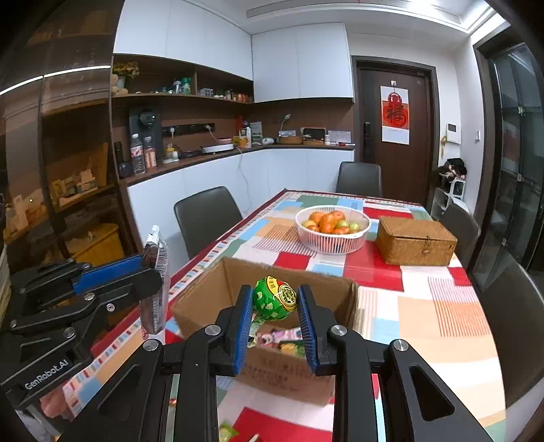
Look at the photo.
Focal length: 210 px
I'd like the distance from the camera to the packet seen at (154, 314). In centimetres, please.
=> Its depth is about 12.1 cm.
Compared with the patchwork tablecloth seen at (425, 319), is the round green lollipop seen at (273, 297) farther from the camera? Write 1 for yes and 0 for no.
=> 0
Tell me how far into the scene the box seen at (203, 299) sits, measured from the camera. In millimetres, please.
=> About 315 mm.
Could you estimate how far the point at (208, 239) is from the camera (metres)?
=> It's about 0.984 m away.
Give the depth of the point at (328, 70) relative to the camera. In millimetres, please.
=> 1486 mm or so.
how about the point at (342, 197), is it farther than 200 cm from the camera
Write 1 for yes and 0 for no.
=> 0
